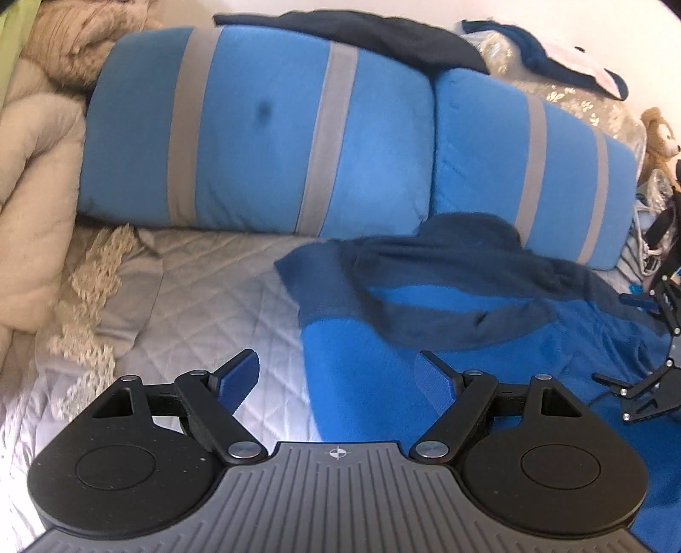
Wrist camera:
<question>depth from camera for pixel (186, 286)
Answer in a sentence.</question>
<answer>Looking through the camera, pixel (186, 286) is about 347 mm away.</answer>
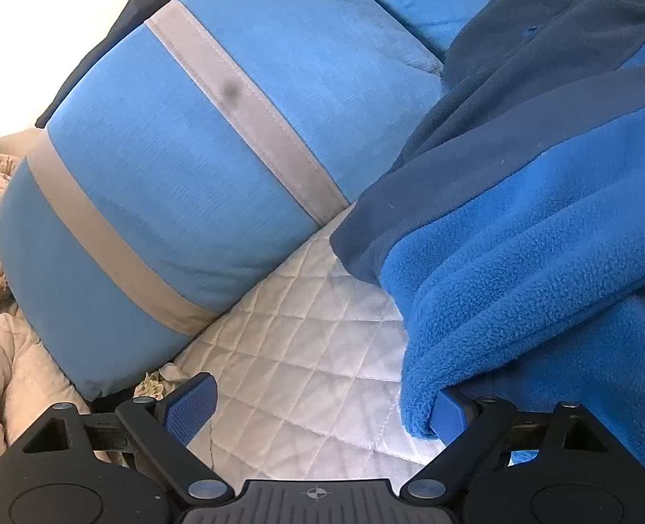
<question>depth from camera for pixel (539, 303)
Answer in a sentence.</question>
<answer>Looking through the camera, pixel (539, 303) is about 96 mm away.</answer>
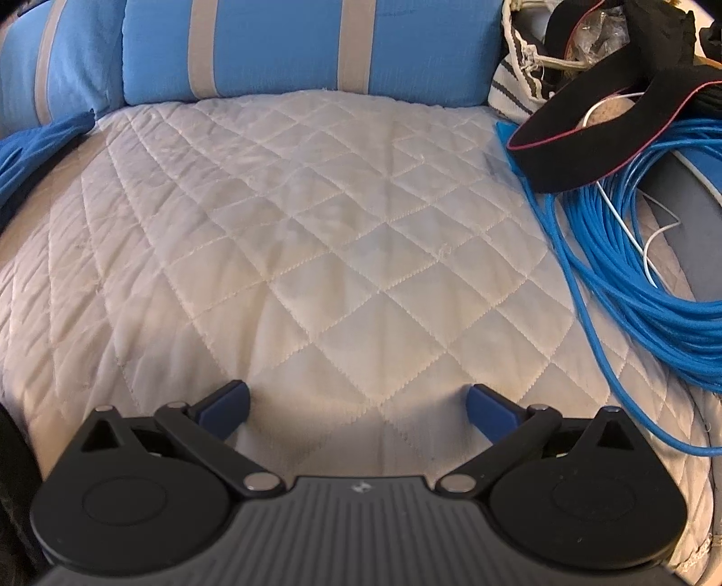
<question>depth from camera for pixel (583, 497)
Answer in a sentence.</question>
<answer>Looking through the camera, pixel (583, 497) is about 45 mm away.</answer>
